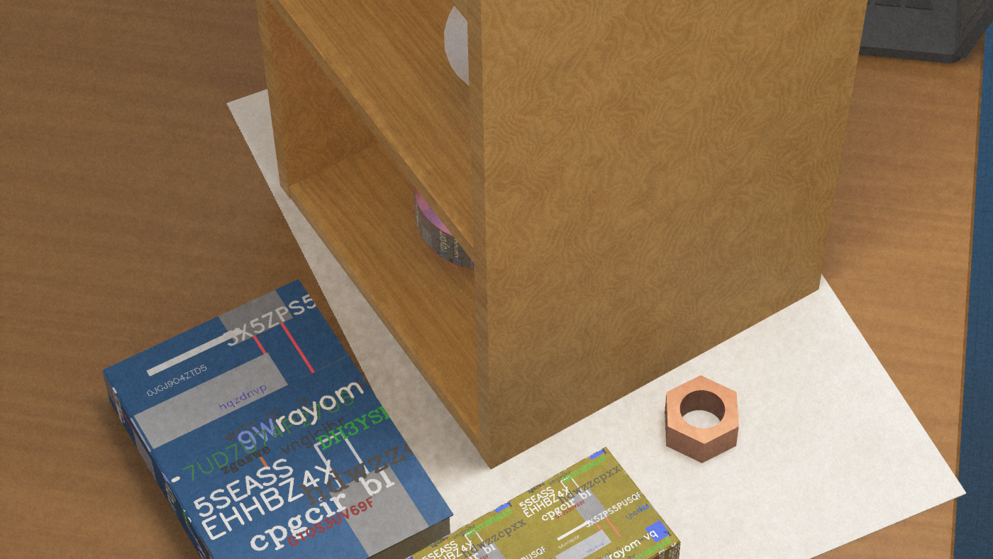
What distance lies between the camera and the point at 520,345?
1254mm

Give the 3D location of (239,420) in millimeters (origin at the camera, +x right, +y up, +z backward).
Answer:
(-138, -76, -1316)

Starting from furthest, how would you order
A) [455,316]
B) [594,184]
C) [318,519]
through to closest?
[455,316] > [318,519] > [594,184]

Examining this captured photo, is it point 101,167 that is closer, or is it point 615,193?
point 615,193

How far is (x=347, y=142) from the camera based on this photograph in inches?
56.53

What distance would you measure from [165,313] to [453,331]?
0.549 ft

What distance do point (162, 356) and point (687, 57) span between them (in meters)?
0.365

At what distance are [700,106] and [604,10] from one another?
12.1cm

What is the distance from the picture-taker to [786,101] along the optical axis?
122.9cm

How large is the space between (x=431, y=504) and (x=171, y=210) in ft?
0.896

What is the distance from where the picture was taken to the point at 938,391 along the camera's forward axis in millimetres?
1362

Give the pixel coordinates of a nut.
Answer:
(702,400)

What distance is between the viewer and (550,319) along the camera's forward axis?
1.253m

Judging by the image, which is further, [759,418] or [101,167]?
[101,167]

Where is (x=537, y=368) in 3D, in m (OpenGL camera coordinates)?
(0.022, -0.047, -1.282)

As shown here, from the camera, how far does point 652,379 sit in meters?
1.366

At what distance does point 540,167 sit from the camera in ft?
3.756

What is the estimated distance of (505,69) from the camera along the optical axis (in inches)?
42.21
